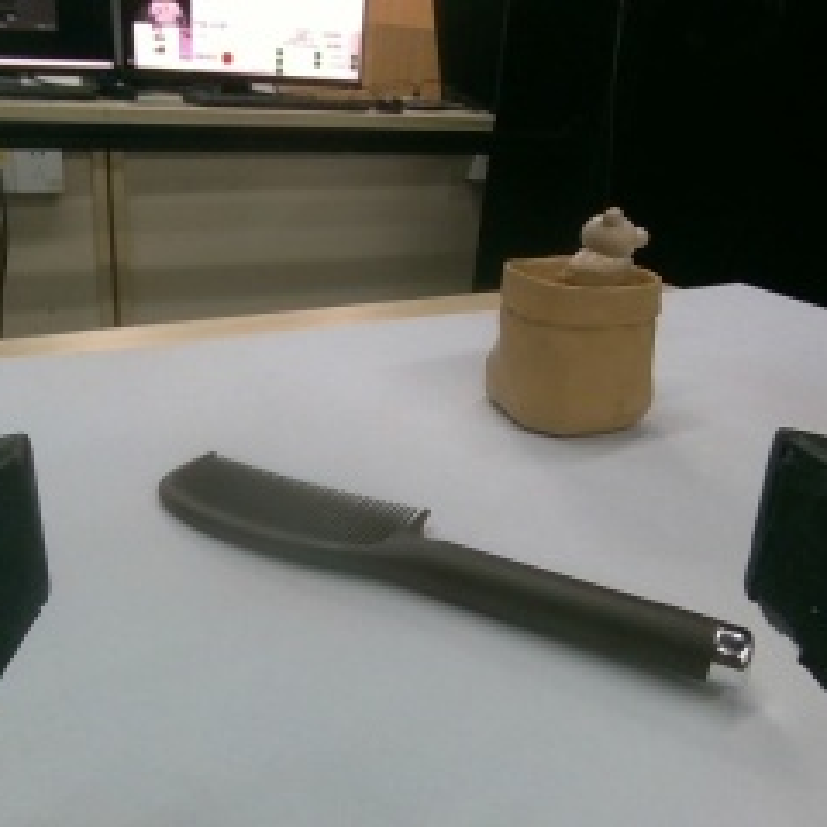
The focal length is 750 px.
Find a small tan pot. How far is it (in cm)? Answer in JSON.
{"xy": [570, 356], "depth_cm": 35.8}
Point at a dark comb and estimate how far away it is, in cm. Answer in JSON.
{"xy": [435, 563], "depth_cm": 25.3}
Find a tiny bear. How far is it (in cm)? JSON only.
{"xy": [615, 242], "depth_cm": 38.0}
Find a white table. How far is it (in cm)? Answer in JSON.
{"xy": [160, 708], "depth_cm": 21.0}
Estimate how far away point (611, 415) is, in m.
0.375
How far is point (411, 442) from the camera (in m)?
0.366
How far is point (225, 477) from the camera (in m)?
0.319
